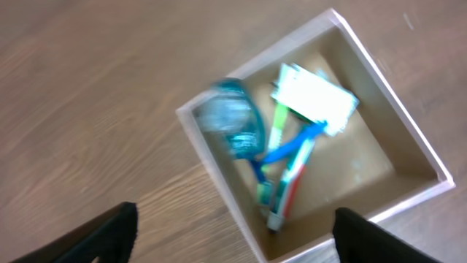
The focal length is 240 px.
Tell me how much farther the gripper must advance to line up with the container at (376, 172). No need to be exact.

0.18 m

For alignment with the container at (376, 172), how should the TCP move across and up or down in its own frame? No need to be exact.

0.19 m to the right; 0.11 m down

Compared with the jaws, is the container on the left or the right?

right

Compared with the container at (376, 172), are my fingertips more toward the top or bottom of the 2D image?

bottom

